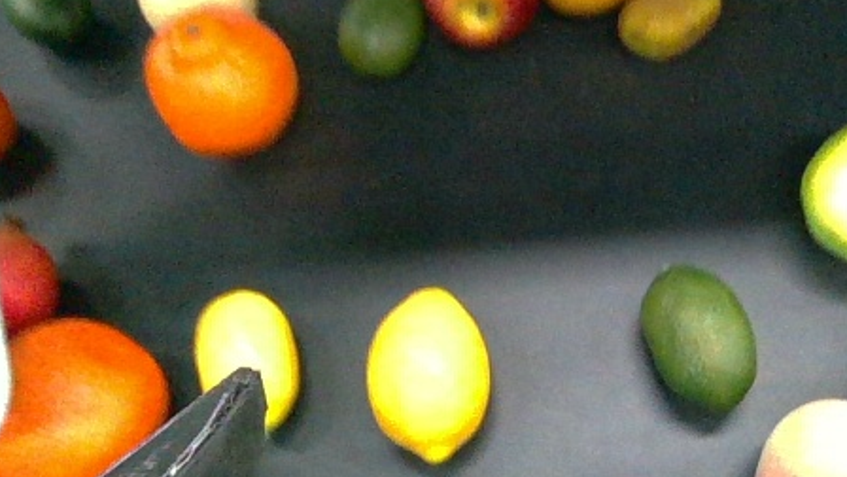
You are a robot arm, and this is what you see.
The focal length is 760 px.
Along where the gripper points, the separation between its tips and the larger lemon seen at (428, 371) is 22.2 centimeters.
The fingertips would draw even with the black shelf tier seen at (562, 203) after a forward move of 35.4 centimeters.
Along where the gripper points, the separation between its tips and the dark green fruit seen at (698, 332) is 23.9 centimeters.
The horizontal offset in the image from the tool tip to the larger lemon seen at (428, 371) is 4.7 centimeters left.
